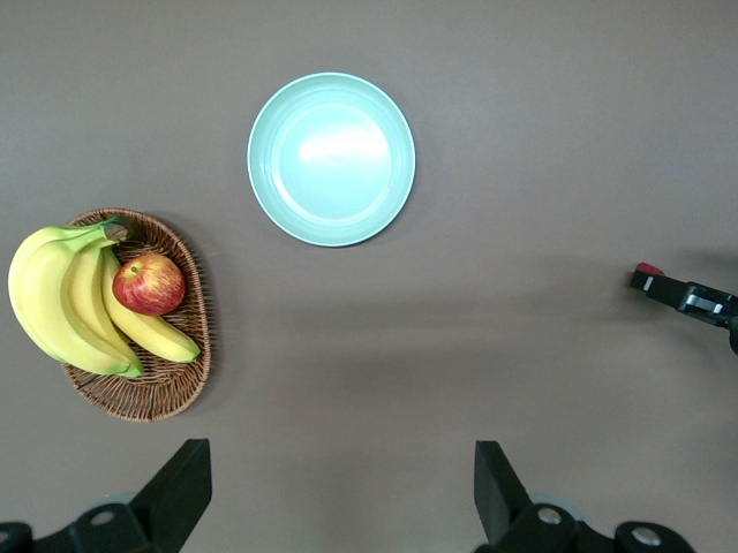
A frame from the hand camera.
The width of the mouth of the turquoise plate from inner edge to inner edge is 18.7 centimetres.
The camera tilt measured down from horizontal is 80°.
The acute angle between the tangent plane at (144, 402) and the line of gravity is 62°.
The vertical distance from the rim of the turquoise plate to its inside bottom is 1.7 centimetres.
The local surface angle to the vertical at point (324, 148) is 89°.
